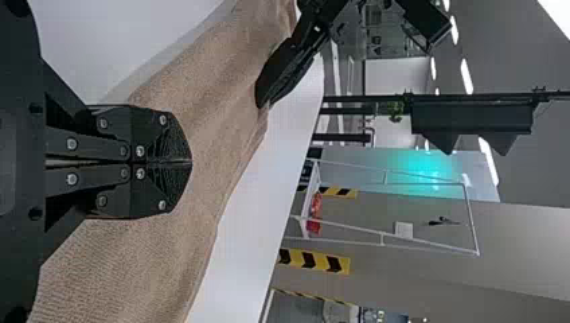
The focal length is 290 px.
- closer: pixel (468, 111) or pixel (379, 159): pixel (468, 111)
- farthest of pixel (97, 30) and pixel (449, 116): pixel (449, 116)
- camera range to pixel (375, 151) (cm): 278
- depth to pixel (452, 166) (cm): 250
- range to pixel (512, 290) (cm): 176
